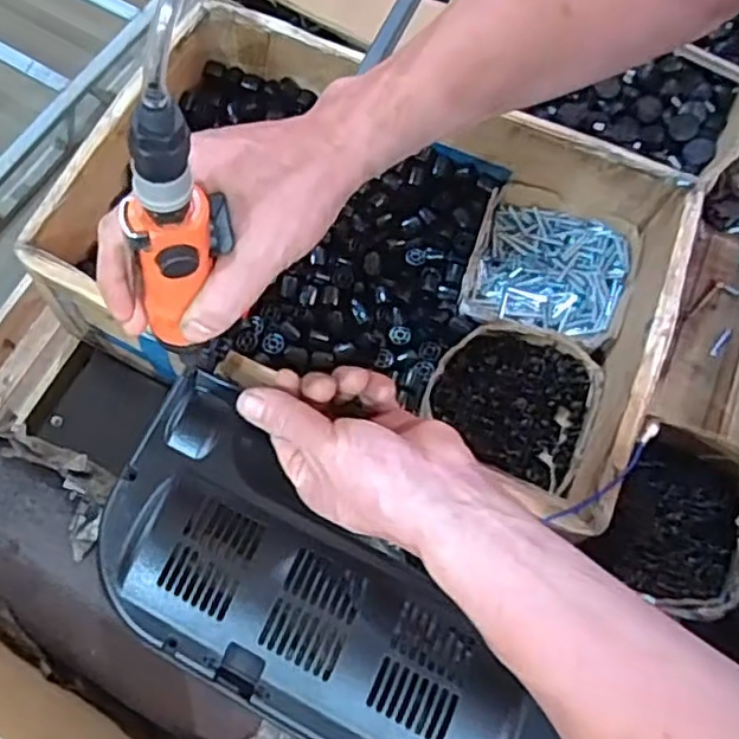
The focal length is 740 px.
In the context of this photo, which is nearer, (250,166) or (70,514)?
(250,166)

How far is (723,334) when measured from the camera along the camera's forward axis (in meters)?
0.879

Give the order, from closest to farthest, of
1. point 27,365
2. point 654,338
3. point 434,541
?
1. point 434,541
2. point 654,338
3. point 27,365

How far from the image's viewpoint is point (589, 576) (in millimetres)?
410

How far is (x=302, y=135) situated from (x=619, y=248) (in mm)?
498

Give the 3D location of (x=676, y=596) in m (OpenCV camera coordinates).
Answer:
(0.259, 0.190, 0.709)

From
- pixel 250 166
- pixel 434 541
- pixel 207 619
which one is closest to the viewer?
pixel 250 166

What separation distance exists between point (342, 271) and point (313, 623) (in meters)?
0.373

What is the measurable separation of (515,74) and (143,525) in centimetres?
34.6

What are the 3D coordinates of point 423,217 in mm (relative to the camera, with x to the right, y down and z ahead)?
(55, -160, 770)

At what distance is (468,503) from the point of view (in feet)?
1.373

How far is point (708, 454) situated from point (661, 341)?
195 mm

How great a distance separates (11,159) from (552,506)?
4.523 ft

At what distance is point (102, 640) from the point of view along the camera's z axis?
1.625ft

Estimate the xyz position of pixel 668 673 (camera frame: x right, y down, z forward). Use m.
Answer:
(0.133, 0.135, 0.378)

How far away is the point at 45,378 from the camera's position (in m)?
0.739

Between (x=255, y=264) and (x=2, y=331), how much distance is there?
566mm

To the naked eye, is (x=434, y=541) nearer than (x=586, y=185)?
Yes

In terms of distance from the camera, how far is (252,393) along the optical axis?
46.1 centimetres

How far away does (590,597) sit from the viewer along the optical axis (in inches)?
15.73

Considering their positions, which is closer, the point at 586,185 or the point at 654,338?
the point at 654,338

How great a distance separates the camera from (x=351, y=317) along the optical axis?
0.724 meters

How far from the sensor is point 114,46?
1.536 meters
